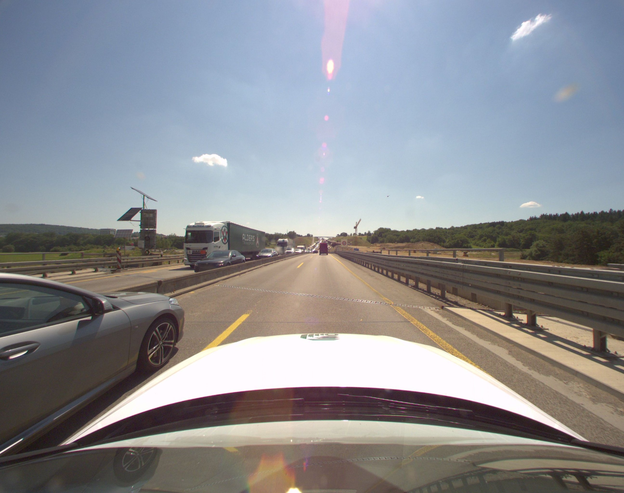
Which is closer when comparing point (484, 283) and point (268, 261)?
point (484, 283)

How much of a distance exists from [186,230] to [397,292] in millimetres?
17019

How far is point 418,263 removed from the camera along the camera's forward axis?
858 centimetres

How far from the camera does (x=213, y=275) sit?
33.2ft

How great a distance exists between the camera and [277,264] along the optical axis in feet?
68.1

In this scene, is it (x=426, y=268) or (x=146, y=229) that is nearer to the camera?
(x=426, y=268)

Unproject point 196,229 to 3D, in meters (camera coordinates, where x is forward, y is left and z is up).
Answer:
(18.47, 9.52, 1.19)

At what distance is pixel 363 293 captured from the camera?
7656 mm

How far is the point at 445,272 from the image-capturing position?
6.65m

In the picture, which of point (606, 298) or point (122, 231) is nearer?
point (606, 298)

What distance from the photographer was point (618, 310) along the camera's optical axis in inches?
108

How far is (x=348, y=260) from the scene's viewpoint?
85.9 ft

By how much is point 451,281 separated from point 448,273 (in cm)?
25

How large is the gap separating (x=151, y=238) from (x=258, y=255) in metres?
13.1

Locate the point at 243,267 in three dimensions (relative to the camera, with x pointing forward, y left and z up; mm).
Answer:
(14123, 4385, -1336)

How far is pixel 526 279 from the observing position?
4032 mm

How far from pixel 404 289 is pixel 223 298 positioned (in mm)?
6153

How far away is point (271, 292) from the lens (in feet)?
26.2

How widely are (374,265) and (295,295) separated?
9.98 metres

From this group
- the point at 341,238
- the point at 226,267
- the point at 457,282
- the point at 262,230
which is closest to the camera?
the point at 457,282

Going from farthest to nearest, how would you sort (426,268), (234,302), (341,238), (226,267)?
(341,238) → (226,267) → (426,268) → (234,302)

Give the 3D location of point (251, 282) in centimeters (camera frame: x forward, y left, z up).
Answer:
(1040, 288, -163)

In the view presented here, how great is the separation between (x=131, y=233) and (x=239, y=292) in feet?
64.5
